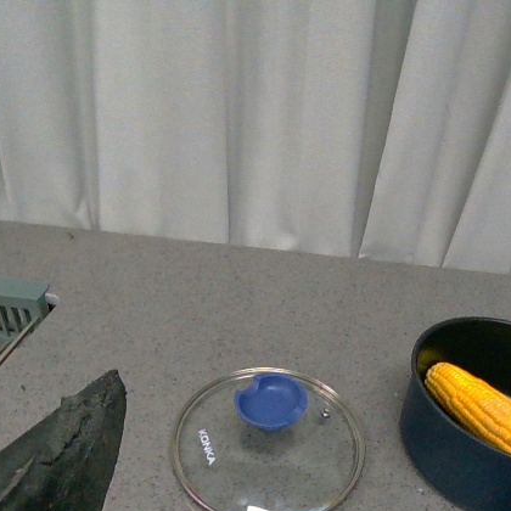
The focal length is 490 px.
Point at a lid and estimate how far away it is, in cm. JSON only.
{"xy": [268, 444], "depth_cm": 42.7}
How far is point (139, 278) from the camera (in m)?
0.65
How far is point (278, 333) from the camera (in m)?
0.56
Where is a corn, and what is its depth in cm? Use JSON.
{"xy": [478, 406], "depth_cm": 39.5}
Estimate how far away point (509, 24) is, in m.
0.55
